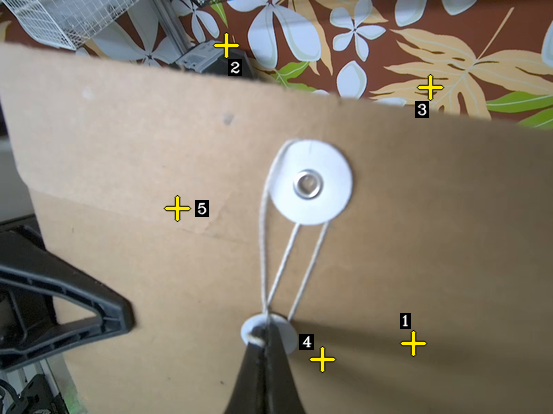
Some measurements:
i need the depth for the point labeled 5 ~80 mm
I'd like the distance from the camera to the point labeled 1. ~83 mm
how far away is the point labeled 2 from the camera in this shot ~494 mm
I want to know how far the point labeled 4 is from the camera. ~93 mm
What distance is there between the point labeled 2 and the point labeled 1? ~573 mm
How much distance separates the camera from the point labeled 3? ~439 mm
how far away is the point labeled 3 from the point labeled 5 ~517 mm
